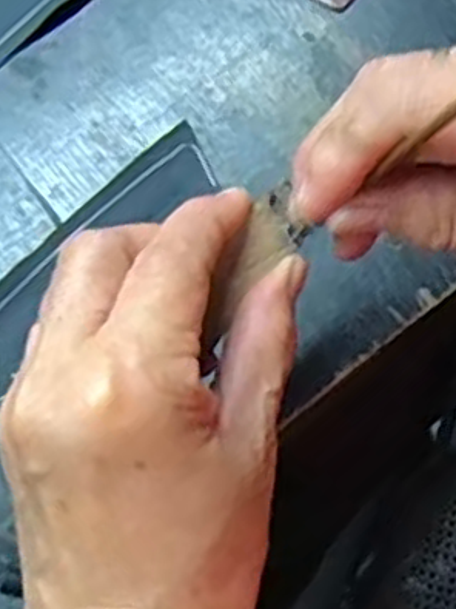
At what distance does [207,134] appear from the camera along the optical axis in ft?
1.18

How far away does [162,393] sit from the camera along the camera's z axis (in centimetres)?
21.9

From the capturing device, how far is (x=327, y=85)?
0.36 meters

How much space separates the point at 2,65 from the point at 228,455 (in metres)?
0.21

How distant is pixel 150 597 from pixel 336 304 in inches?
5.83

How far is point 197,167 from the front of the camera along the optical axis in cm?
35.1

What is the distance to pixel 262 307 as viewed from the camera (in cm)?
26.0

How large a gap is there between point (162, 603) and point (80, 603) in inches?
0.90

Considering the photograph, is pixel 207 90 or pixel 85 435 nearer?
pixel 85 435

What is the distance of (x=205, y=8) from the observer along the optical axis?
37.2cm

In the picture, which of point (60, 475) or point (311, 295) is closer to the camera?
point (60, 475)

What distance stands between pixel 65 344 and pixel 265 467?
6.0 cm

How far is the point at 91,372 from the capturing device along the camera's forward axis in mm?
220

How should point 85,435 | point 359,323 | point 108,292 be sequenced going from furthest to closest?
point 359,323
point 108,292
point 85,435

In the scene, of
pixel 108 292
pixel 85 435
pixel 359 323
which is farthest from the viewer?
pixel 359 323

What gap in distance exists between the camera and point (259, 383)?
9.99 inches

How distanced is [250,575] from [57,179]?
18.2cm

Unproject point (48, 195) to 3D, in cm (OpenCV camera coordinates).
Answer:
(-6.7, -4.1, 35.7)

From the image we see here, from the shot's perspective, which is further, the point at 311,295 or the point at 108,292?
the point at 311,295

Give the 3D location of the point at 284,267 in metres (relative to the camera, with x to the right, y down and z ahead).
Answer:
(0.016, -0.011, 0.271)

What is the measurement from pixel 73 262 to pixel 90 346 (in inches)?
1.15

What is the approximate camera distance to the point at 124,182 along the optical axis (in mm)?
350

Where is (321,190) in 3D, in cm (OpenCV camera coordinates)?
(2.3, -2.8, 23.5)
